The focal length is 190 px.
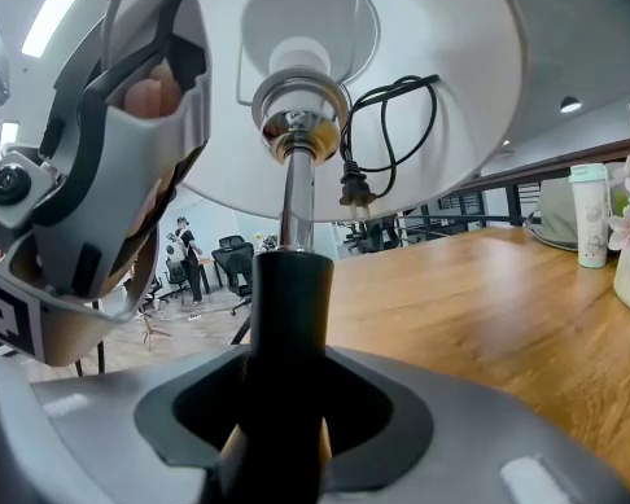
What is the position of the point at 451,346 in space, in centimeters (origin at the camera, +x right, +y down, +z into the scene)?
(17.4, 11.6, 21.2)

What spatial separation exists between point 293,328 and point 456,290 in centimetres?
38.9

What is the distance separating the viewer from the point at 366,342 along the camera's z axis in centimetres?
27.3

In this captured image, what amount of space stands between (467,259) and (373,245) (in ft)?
6.911

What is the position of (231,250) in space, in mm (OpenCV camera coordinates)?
(-903, -13, 1995)

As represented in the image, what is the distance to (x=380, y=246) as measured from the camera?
2.519 meters

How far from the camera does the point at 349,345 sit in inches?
10.83

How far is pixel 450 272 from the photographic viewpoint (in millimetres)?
436

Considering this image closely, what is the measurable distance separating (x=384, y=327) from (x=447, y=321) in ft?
0.318

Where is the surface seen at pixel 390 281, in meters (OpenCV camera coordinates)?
(0.193, 0.075, 0.488)

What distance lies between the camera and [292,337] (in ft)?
0.268

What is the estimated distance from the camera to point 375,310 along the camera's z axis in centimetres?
36.3

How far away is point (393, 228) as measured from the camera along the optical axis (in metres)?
2.551

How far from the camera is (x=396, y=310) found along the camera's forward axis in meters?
0.344

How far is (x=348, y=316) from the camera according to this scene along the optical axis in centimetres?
36.5

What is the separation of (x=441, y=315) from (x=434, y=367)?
0.386ft
